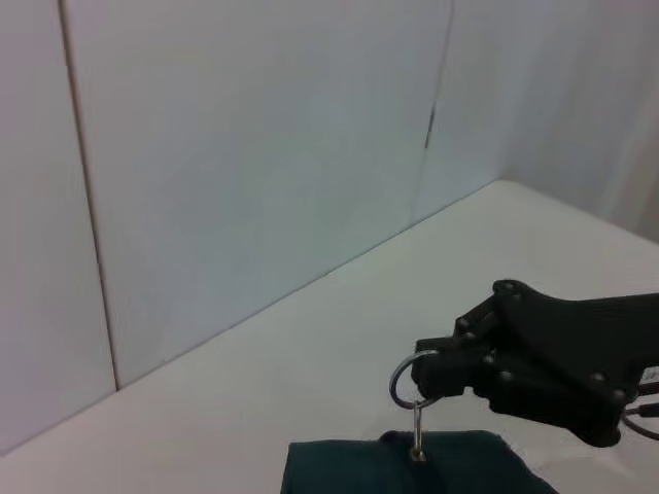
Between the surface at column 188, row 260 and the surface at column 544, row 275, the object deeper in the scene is the surface at column 544, row 275.
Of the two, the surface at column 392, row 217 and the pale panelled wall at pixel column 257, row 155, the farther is the surface at column 392, row 217.
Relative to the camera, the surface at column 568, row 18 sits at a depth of 786 mm.
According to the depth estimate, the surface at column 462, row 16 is 613 mm from the camera.
